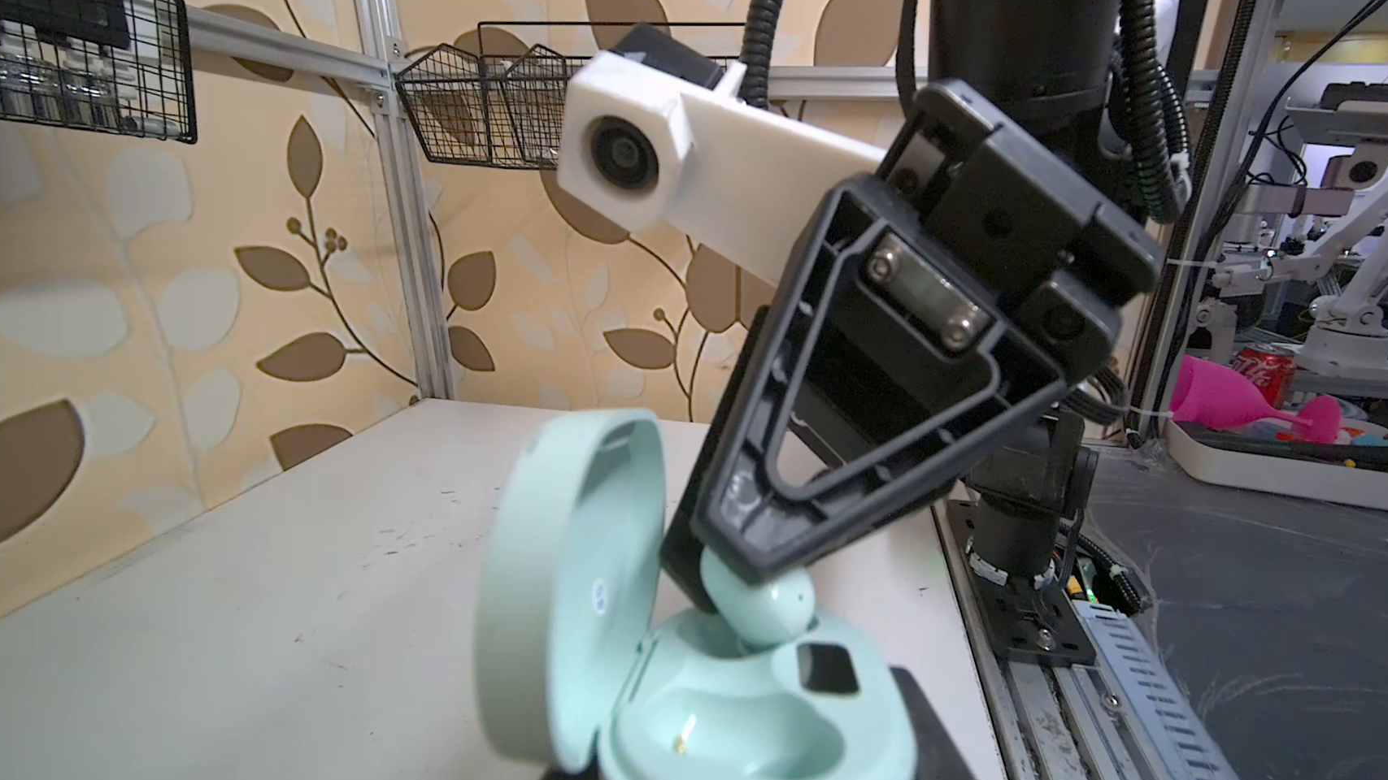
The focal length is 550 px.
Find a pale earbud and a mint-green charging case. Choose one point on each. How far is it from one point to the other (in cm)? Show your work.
Pale earbud: pixel (768, 614), depth ≈ 8.7 cm
Mint-green charging case: pixel (584, 685), depth ≈ 6.9 cm
Gap in the image plane ≈ 2.4 cm
Depth gap = 8.7 − 6.9 = 1.8 cm
Straight-line distance = √(gap in the image plane² + depth gap²) = √(2.4² + 1.8²) = 3.0 cm
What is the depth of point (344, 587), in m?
0.437
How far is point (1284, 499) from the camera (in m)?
0.609
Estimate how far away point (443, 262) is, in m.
0.810
